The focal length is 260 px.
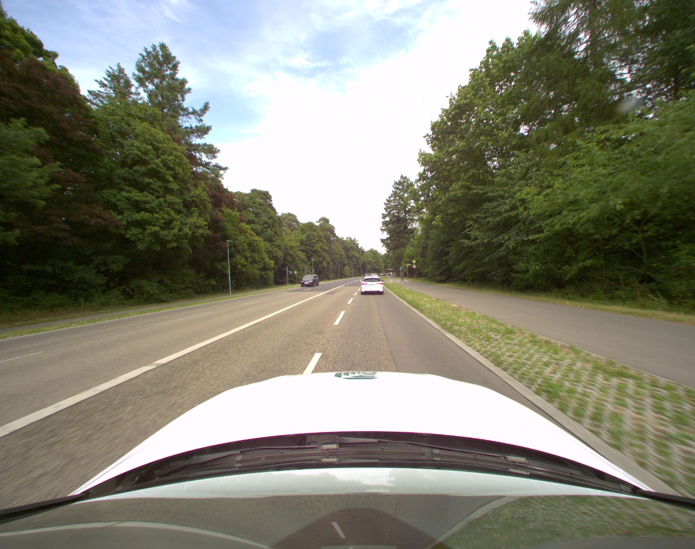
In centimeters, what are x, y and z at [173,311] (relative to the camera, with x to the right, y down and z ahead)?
(-839, 181, 1219)

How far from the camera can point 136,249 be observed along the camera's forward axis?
16.6 m

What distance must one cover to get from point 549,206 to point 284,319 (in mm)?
13057

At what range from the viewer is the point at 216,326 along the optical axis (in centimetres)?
817

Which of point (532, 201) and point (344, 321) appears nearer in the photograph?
point (344, 321)

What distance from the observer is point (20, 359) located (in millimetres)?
5045

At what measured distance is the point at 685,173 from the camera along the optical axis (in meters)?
7.08

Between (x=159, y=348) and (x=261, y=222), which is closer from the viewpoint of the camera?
(x=159, y=348)

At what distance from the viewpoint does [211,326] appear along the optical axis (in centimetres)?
813

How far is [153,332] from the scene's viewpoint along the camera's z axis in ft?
24.4

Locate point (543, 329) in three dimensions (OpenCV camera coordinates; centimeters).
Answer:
(475, 138, 647)

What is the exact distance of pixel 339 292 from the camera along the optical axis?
77.7 ft

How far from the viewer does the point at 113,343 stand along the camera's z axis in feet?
20.3

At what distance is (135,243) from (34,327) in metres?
11.4

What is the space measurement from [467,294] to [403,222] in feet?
184

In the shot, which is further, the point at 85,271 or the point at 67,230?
the point at 85,271

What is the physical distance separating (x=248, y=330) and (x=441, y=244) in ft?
94.6

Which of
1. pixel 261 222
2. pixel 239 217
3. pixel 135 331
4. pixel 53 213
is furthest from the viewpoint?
pixel 261 222

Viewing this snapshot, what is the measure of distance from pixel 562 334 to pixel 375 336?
13.7 ft

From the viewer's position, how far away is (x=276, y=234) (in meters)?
45.8

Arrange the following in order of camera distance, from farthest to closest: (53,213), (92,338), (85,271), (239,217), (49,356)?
(239,217), (85,271), (53,213), (92,338), (49,356)

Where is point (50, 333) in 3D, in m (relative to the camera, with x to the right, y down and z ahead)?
(-8.99, 1.78, 7.76)

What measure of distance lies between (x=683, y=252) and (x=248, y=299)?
66.8 feet
